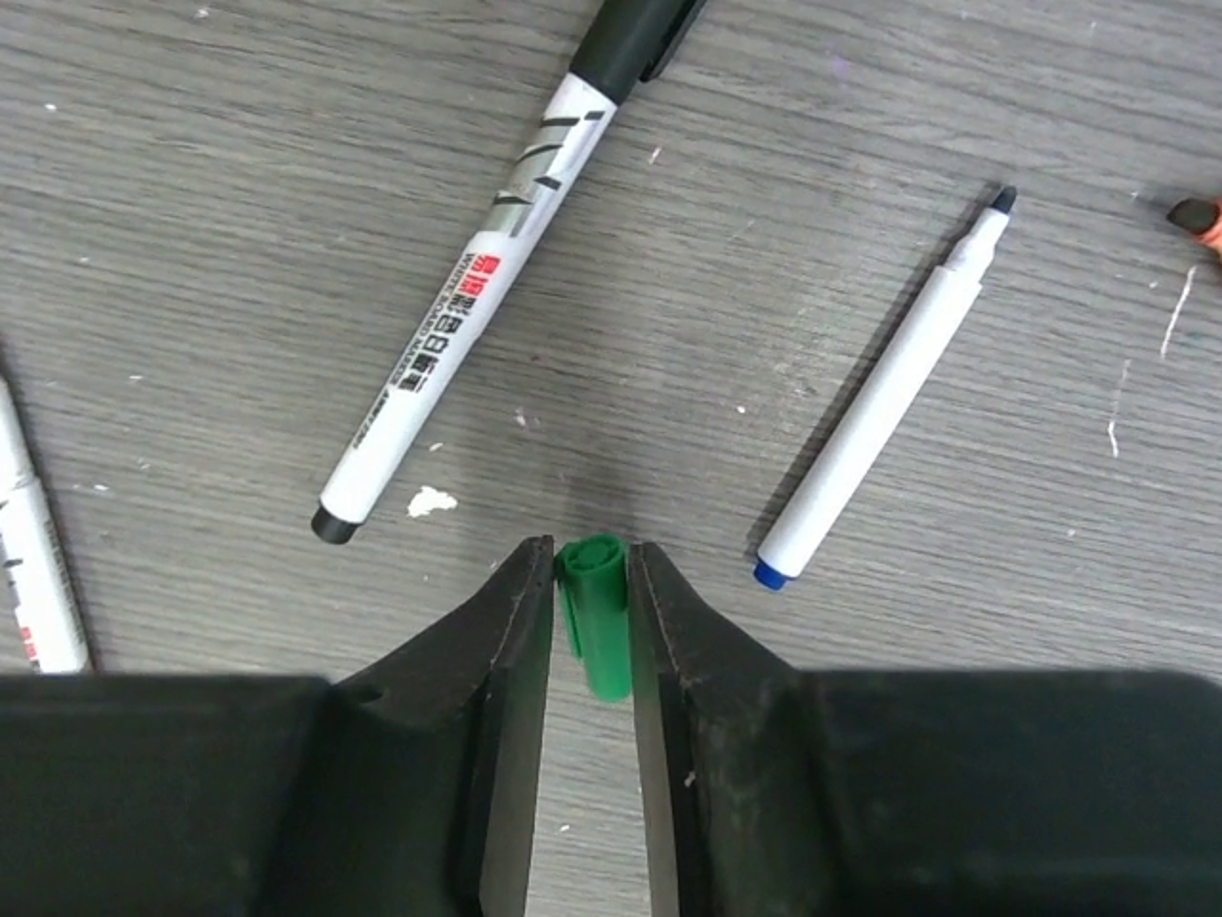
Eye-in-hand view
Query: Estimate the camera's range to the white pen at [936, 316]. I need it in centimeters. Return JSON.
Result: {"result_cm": 13.7}
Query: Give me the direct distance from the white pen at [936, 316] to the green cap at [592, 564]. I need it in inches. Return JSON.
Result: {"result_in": 3.1}
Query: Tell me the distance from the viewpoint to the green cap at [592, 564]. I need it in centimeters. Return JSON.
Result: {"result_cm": 13.9}
